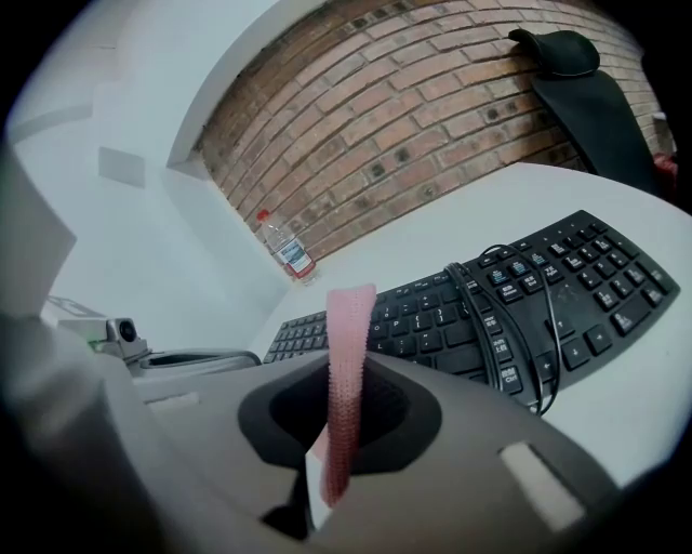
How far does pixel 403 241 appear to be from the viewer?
1.061 feet

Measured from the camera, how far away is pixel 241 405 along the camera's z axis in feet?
0.131

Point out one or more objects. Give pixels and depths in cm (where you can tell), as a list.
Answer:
- black cable (477, 321)
- keyboard (540, 292)
- cloth (349, 357): 8.1 cm

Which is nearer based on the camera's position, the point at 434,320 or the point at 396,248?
the point at 434,320

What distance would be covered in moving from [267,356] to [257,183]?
0.551 metres

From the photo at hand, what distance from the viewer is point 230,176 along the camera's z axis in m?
0.494

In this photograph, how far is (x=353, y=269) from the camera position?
1.190ft

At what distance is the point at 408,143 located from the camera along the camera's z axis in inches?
13.53

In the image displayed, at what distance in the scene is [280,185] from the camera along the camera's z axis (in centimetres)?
48.2

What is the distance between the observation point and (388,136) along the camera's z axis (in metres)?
0.346

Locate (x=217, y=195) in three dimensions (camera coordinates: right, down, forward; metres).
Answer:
(-0.516, -0.316, 0.524)

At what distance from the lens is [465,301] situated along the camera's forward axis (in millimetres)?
107

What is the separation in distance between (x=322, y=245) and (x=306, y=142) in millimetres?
333

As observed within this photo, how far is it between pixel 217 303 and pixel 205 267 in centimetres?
12.6

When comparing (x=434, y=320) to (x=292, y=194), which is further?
(x=292, y=194)

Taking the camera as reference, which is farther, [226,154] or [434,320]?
[226,154]

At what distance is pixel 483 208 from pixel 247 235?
74.6 centimetres

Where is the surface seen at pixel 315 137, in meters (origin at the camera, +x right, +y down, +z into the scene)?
(-0.087, -0.386, 0.383)
